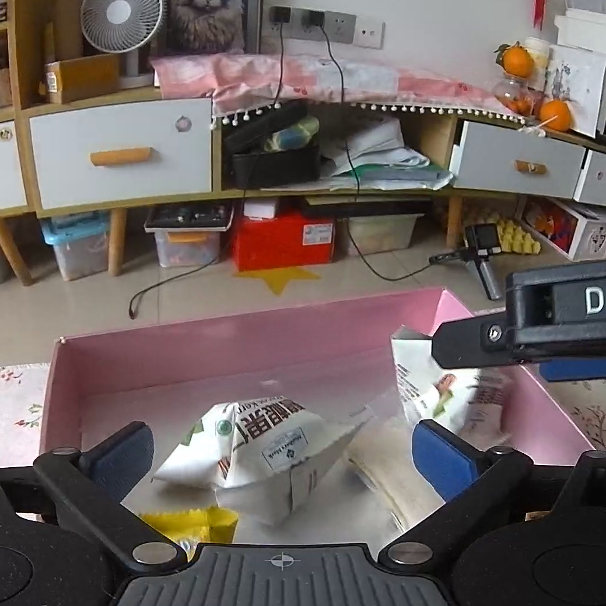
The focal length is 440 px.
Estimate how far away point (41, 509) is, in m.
0.08
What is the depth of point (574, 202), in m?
1.15
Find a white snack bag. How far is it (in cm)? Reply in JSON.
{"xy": [266, 452], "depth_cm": 17.1}
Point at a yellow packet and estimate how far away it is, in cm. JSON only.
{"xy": [190, 525], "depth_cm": 16.0}
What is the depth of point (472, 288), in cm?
98.4
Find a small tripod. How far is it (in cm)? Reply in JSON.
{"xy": [482, 250], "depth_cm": 92.5}
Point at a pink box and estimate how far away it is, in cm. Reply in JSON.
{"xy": [190, 349], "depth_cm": 24.7}
